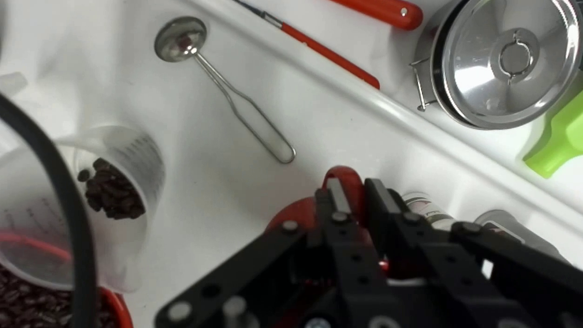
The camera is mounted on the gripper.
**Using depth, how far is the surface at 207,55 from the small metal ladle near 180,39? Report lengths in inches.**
0.9 inches

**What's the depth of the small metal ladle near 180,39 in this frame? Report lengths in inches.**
8.5 inches

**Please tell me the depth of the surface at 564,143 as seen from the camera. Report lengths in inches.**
10.6 inches

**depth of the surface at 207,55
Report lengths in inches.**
9.2 inches

